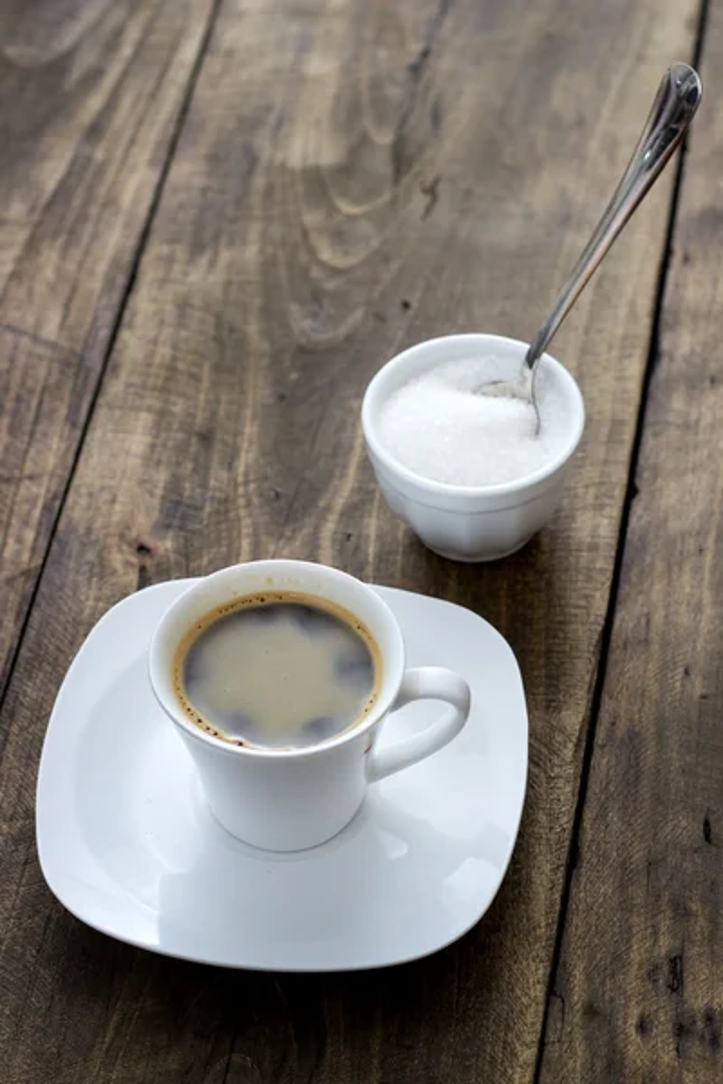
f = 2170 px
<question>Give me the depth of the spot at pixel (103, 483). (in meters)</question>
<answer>0.72 meters</answer>
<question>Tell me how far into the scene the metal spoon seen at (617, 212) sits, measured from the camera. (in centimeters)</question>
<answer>66 centimeters</answer>
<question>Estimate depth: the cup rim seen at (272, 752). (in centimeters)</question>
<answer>58 centimeters</answer>
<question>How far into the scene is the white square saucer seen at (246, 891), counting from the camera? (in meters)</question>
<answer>0.60 meters</answer>
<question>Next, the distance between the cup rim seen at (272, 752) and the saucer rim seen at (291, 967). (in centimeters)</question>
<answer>6 centimeters</answer>
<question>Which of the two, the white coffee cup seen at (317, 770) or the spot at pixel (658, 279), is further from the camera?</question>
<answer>the spot at pixel (658, 279)</answer>
